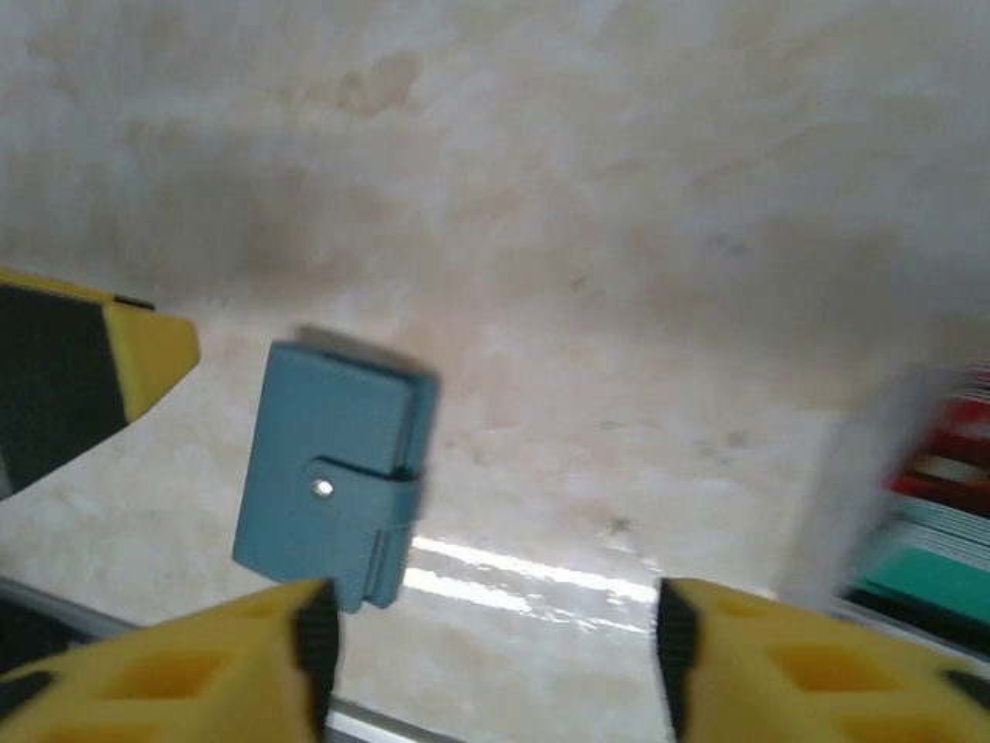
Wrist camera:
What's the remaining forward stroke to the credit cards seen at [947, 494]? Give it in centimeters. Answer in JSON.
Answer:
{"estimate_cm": 5.3}
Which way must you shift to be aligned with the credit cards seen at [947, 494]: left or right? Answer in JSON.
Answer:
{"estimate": "right"}
